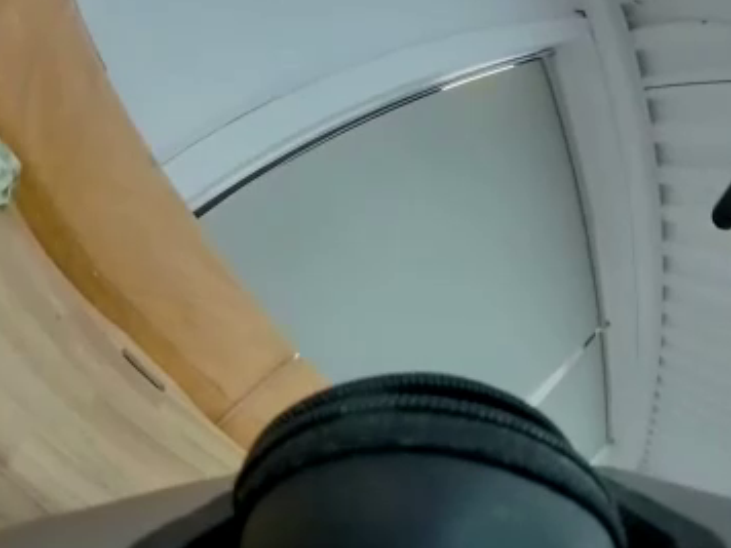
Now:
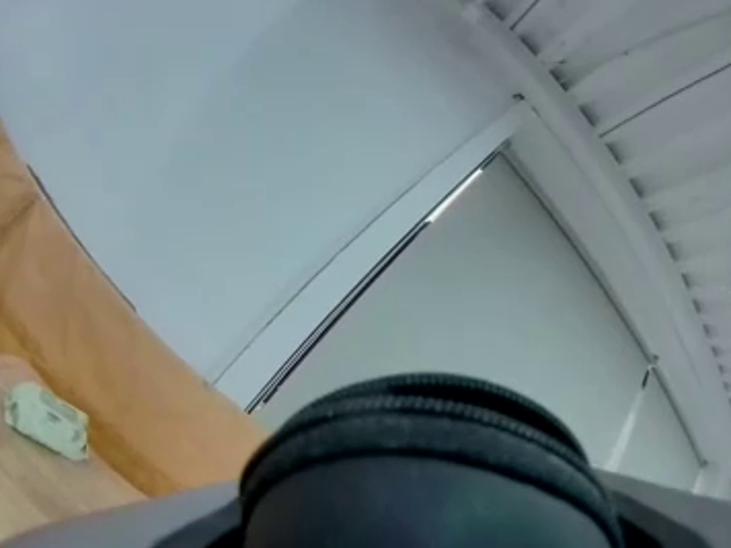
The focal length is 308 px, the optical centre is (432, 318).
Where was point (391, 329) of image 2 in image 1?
[367, 180]
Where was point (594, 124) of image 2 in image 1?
[644, 73]
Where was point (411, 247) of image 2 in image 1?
[414, 105]
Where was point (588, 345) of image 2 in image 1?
[552, 281]
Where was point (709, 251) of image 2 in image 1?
[698, 245]
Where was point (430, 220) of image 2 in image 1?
[443, 88]
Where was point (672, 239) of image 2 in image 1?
[670, 217]
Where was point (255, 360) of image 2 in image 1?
[214, 152]
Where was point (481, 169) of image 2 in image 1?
[514, 64]
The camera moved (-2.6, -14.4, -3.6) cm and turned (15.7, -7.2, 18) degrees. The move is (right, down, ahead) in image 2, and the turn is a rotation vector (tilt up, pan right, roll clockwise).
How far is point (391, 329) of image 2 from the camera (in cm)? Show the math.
In image 1: (367, 180)
Lens distortion: too large to triangulate
Depth ~ 104.1 cm
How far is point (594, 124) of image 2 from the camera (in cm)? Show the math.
In image 1: (644, 73)
Lens distortion: too large to triangulate
Depth ~ 136.5 cm
